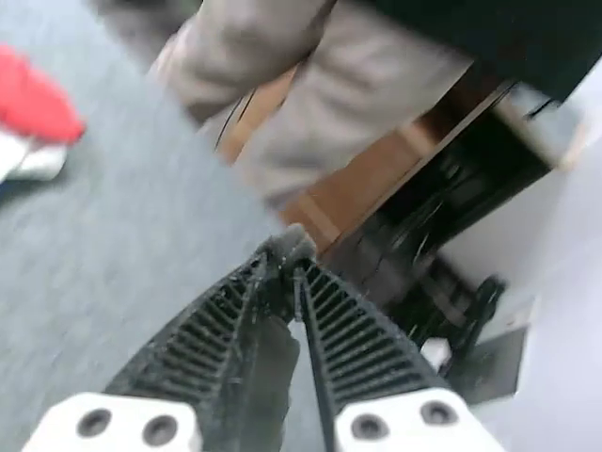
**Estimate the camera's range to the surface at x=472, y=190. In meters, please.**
1.988 m

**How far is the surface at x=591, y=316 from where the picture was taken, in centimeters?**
133.0 cm

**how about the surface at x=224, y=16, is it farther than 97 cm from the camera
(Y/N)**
N

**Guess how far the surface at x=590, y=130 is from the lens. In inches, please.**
72.3 in

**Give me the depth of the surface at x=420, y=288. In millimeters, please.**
2027 mm

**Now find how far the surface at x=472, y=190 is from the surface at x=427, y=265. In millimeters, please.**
432 mm

